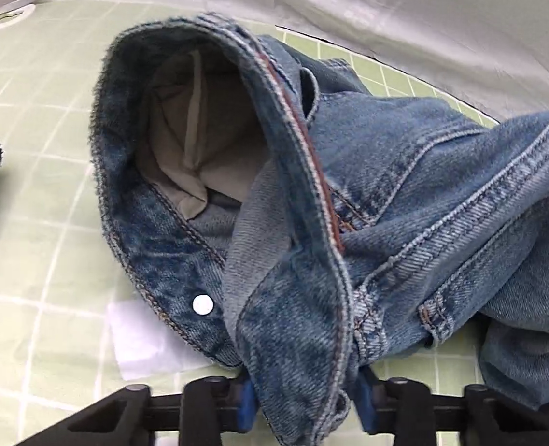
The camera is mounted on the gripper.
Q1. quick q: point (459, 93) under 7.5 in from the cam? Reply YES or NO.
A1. NO

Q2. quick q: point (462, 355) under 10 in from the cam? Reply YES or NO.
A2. YES

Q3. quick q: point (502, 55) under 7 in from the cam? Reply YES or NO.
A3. NO

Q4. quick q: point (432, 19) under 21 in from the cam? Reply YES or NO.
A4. YES

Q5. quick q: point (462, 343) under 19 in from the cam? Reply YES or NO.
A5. YES

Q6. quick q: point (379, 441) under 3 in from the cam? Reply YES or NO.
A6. NO

